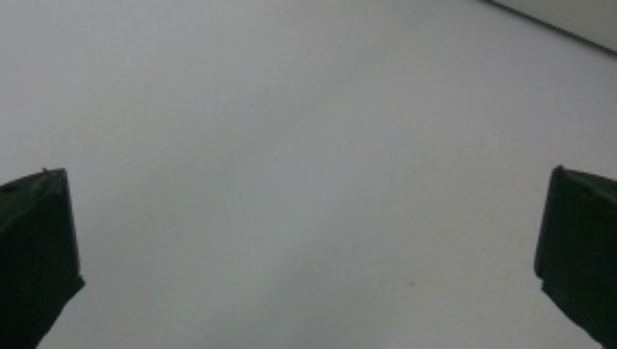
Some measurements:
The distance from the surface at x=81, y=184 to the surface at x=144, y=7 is 14.6 cm.
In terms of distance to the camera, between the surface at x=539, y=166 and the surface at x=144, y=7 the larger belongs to the surface at x=144, y=7.
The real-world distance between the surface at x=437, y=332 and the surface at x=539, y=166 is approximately 11.0 cm.
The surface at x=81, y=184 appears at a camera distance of 21.3 cm.
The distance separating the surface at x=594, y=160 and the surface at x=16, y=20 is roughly 34.6 cm.
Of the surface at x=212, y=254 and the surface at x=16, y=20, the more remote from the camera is the surface at x=16, y=20.
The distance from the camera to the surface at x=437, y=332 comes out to 18.9 cm.
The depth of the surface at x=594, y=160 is 25.3 cm.
